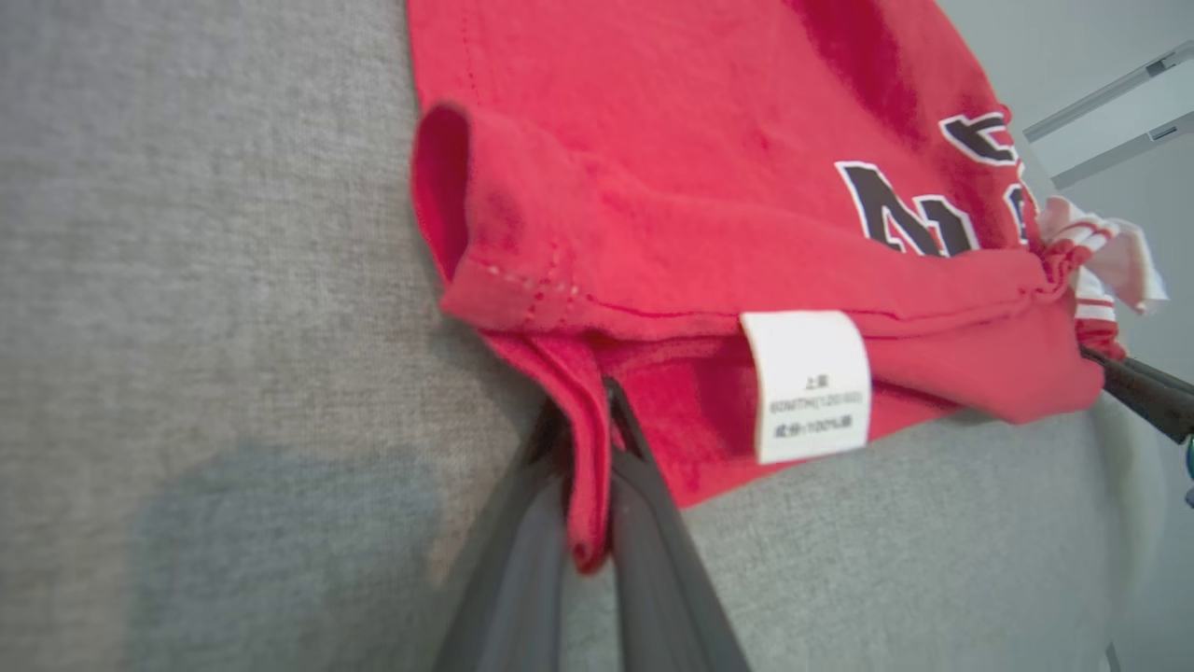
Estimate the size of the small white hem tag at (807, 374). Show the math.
Real size ≈ 3.1 cm
Edges: (801, 311), (817, 456)
Size in pixels = √((817 − 801)² + (456 − 311)²) = 146 px
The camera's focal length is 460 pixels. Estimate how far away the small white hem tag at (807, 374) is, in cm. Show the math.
Distance from the camera = focal length × real size ÷ size in pixels = 460 × 3.1 ÷ 146 = 9.8 cm
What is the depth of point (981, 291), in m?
0.147
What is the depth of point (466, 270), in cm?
6.8
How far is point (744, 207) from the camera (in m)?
0.105
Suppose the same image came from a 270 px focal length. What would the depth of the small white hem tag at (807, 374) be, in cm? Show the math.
Distance from the camera = focal length × real size ÷ size in pixels = 270 × 3.1 ÷ 146 = 5.7 cm
